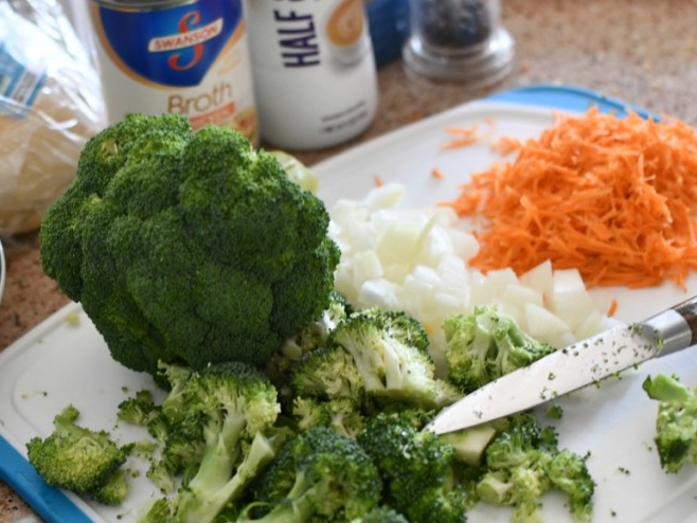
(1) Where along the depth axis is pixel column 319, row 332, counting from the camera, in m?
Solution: 0.701
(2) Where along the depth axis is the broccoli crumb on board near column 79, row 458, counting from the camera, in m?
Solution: 0.684
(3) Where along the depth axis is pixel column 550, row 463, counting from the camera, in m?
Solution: 0.648
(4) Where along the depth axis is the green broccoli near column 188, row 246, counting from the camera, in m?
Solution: 0.664
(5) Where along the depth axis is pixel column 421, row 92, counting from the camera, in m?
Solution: 0.952
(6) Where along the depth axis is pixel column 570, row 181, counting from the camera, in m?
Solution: 0.770
